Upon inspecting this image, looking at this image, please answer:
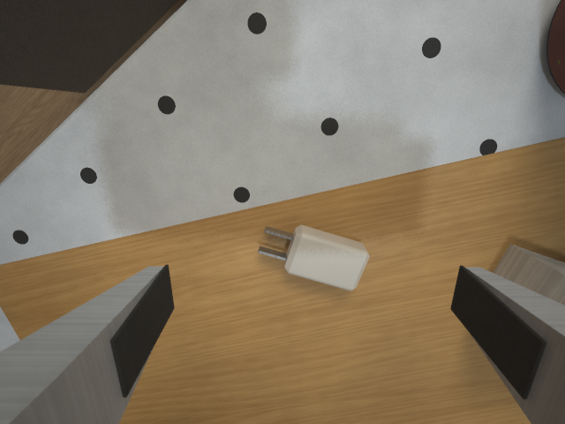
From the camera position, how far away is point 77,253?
0.601ft

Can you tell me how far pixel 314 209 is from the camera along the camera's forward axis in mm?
173

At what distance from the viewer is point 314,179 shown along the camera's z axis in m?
0.168

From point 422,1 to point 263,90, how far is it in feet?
0.274

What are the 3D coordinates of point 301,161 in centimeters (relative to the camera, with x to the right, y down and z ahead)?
(1.0, -2.7, 16.5)

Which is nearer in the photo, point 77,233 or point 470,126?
point 470,126

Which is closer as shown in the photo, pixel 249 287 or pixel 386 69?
pixel 386 69

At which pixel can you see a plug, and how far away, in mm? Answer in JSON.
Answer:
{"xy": [320, 256], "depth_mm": 164}

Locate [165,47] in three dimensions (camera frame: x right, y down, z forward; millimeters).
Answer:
(-57, -80, 150)

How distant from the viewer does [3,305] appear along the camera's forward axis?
0.195 metres

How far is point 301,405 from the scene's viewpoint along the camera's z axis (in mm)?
217

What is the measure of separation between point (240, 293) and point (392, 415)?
14.2 centimetres

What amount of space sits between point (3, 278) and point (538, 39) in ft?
1.048

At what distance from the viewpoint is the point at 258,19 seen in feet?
0.478

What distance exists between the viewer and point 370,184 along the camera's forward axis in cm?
16.8

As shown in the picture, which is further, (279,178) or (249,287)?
(249,287)

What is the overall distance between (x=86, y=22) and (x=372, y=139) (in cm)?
62.7

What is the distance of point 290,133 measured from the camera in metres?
0.161
